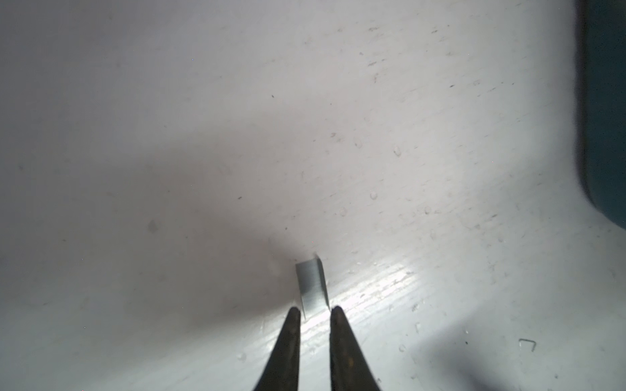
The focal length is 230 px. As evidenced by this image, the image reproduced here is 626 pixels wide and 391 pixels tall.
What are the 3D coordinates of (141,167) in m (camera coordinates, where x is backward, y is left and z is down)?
(-0.097, 0.073, -0.011)

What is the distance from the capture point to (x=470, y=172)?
119 mm

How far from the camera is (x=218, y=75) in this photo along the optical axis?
9.8cm

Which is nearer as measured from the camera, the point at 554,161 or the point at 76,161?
the point at 76,161

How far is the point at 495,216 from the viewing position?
0.124m

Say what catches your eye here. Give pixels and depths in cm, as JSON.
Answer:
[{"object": "short silvery staple strip", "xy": [312, 286], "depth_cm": 11.3}]

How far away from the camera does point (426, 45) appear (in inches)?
4.30

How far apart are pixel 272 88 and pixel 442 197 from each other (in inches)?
3.88

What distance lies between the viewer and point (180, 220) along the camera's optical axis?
10.1 centimetres

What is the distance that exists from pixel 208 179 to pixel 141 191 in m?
0.028

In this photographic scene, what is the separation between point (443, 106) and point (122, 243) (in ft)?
0.528

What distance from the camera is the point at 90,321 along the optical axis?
10.0cm

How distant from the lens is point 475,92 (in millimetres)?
115

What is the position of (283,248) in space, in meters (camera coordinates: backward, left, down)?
(-0.109, 0.014, 0.023)

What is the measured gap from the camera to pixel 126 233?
0.323 ft

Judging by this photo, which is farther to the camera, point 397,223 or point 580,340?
point 580,340

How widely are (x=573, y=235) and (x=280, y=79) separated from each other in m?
0.186

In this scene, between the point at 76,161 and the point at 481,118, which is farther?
the point at 481,118
